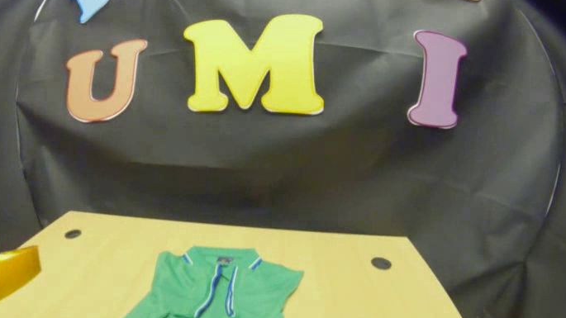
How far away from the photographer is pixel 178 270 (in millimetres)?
456

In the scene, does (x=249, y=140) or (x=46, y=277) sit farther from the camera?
(x=249, y=140)

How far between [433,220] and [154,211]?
0.863 meters

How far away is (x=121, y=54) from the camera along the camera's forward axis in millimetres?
638

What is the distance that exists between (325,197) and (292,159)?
0.503 ft

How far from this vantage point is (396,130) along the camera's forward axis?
63.6cm

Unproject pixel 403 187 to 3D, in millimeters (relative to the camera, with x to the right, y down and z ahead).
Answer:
(339, 69, 685)

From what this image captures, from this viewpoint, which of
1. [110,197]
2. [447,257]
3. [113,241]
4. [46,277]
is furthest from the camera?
[110,197]

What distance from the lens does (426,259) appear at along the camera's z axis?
2.182 feet

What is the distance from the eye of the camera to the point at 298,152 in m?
0.682

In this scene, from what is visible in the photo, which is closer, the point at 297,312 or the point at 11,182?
the point at 297,312

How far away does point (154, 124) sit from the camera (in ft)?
2.231

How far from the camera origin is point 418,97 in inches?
23.54

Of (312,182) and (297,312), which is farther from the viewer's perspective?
(312,182)

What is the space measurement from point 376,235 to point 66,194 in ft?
3.538

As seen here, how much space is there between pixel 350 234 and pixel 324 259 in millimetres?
172

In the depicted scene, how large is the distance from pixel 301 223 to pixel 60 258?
2.175 ft

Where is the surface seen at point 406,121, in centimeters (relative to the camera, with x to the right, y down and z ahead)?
(31.7, -12.6, 62.3)

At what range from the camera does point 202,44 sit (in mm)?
637

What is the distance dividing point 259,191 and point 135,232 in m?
0.370

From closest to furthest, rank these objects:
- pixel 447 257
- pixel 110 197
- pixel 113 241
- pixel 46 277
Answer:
pixel 46 277
pixel 113 241
pixel 447 257
pixel 110 197

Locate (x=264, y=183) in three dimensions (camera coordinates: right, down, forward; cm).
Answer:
(-4.9, 7.6, 71.4)

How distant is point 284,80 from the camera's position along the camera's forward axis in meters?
0.637
